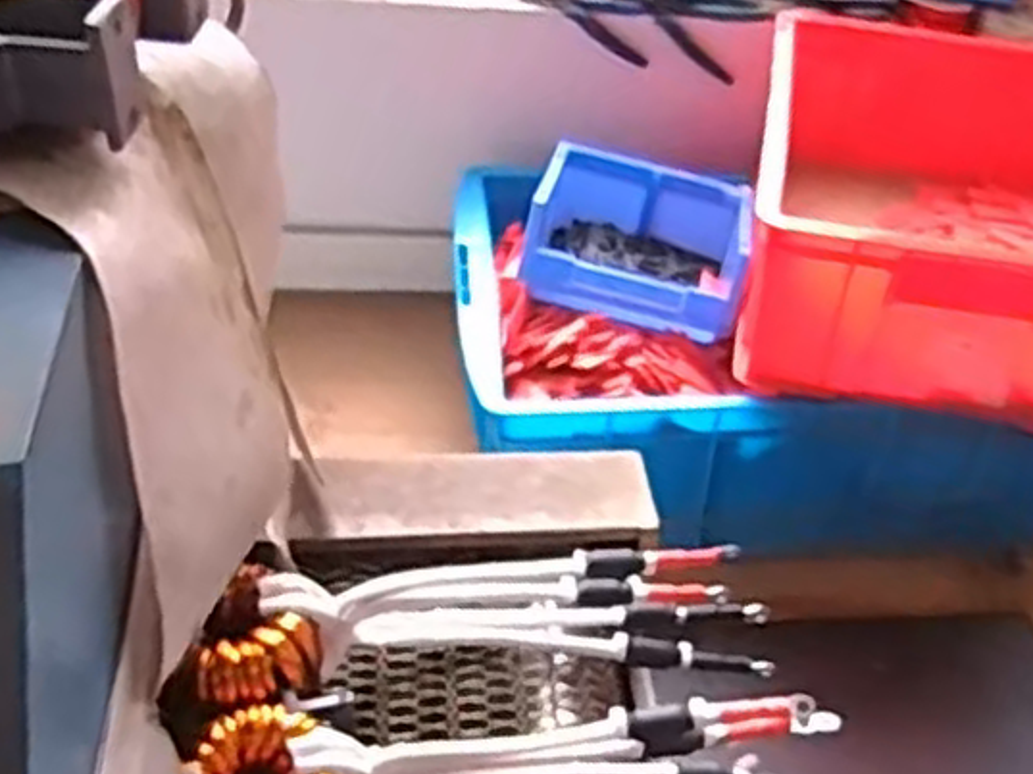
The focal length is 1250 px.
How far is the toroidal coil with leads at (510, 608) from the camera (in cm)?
64.3
